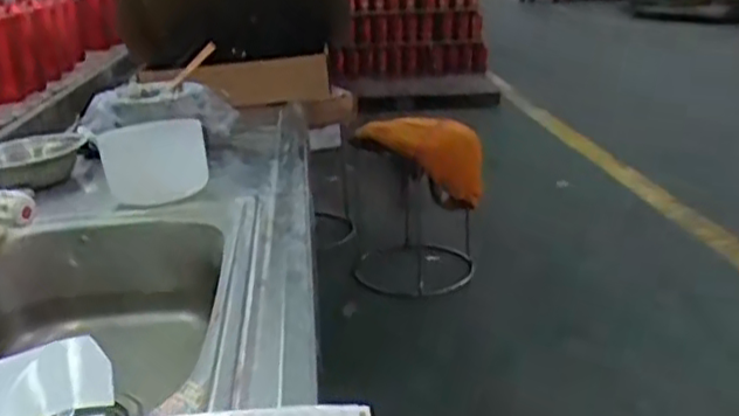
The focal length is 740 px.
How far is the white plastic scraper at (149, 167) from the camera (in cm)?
88.5
